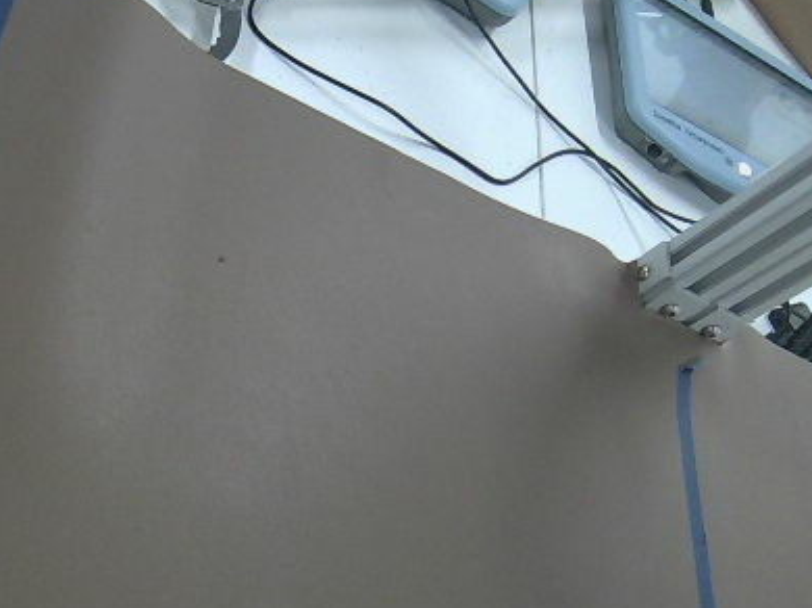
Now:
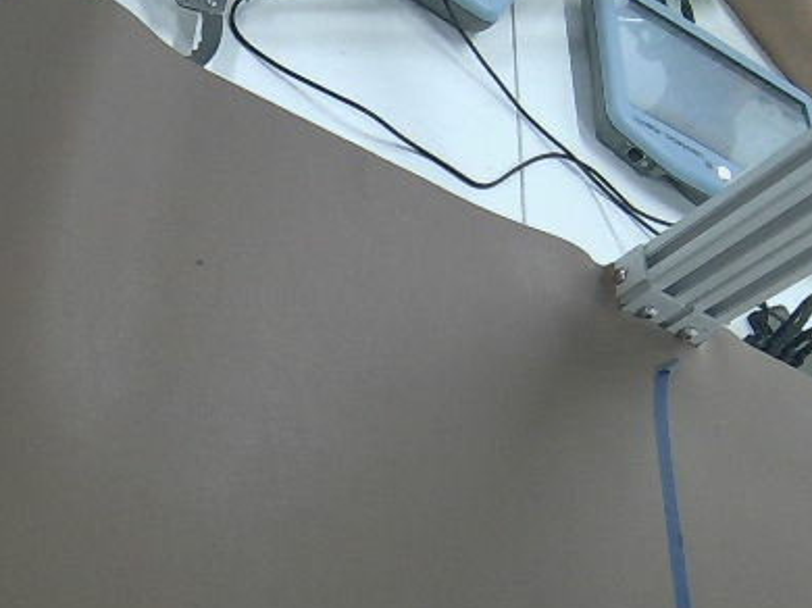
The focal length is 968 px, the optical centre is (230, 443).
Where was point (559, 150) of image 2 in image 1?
[577, 146]
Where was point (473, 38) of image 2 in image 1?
[491, 33]
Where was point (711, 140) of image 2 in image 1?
[730, 135]
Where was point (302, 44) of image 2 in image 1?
[320, 39]
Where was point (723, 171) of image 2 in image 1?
[743, 167]
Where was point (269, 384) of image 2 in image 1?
[291, 382]
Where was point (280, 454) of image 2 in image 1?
[302, 453]
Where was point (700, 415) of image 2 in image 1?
[723, 414]
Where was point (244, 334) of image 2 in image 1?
[266, 332]
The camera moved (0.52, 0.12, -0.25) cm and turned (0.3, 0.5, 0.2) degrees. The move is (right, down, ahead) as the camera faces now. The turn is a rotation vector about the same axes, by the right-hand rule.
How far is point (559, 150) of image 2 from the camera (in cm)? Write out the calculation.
In image 1: (577, 146)
Lens distortion: small
Corrected for the turn = (577, 146) rotated by (-0.3, -0.5, -0.2) degrees = (566, 151)
Parallax in x = 566 - 559 = 7 px, too small to triangulate
Depth ~ 78.8 cm
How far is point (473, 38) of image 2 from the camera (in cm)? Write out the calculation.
In image 1: (491, 33)
Lens distortion: small
Corrected for the turn = (491, 33) rotated by (-0.3, -0.5, -0.2) degrees = (480, 39)
Parallax in x = 480 - 473 = 7 px, too small to triangulate
Depth ~ 80.0 cm
